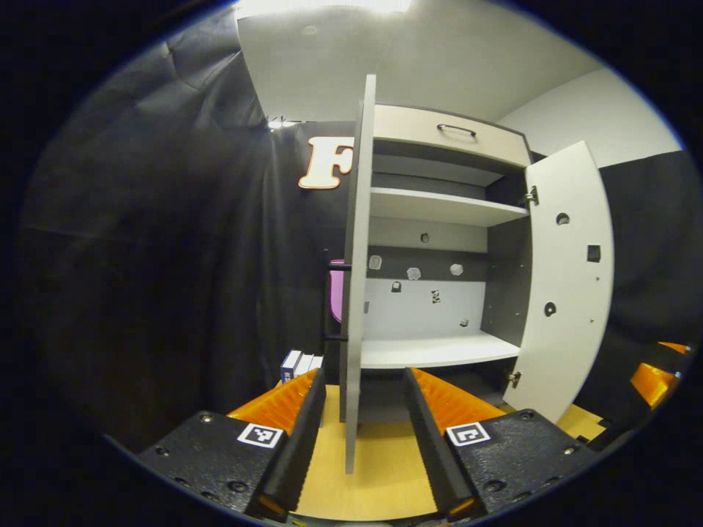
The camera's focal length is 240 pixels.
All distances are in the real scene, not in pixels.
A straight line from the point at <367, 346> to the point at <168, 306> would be 20.4 in long.
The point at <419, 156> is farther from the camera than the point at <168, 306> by 6.2 in.
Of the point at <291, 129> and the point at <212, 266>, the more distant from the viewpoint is the point at <291, 129>.
